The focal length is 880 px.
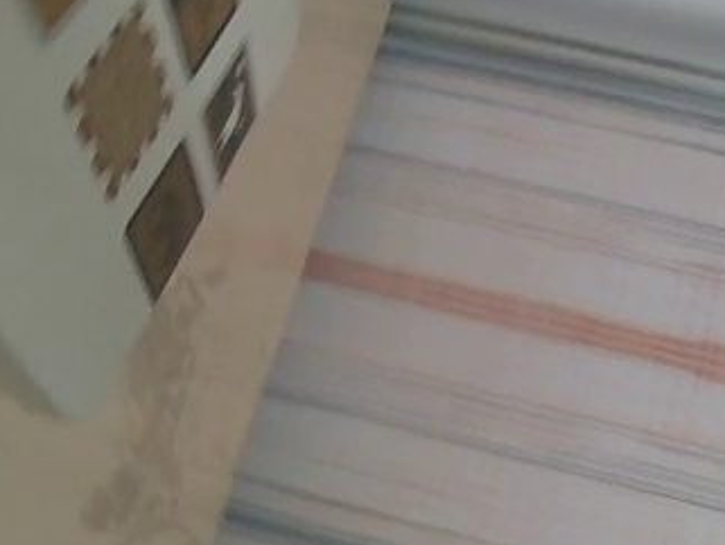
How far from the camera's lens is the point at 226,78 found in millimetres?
296

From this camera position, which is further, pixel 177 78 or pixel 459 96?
pixel 459 96

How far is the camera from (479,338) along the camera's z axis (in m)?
0.754

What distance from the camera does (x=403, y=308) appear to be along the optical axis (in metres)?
0.771

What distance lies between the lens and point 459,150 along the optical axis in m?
0.812

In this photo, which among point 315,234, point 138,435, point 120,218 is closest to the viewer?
point 120,218

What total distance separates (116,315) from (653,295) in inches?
22.87

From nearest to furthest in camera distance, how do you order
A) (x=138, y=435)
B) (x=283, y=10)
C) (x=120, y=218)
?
(x=120, y=218), (x=283, y=10), (x=138, y=435)

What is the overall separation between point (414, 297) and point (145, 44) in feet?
1.794

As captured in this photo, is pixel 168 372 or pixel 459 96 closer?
pixel 168 372

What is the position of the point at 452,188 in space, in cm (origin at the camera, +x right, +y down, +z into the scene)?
(8.3, -7.5, 80.1)

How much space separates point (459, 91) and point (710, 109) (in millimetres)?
234

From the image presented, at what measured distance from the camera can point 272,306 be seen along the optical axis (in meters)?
0.666

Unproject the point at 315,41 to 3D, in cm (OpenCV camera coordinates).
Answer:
(-3.1, -15.9, 62.1)

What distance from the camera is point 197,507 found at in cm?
61.5

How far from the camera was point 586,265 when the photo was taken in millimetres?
762

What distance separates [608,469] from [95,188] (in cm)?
57.2

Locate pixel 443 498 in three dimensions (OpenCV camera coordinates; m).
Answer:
(0.067, 0.186, 0.715)

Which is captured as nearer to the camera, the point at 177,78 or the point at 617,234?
the point at 177,78

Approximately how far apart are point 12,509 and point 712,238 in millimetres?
600

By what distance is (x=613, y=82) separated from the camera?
2.660 ft

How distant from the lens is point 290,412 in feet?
2.475

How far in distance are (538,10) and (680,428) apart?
16.34 inches
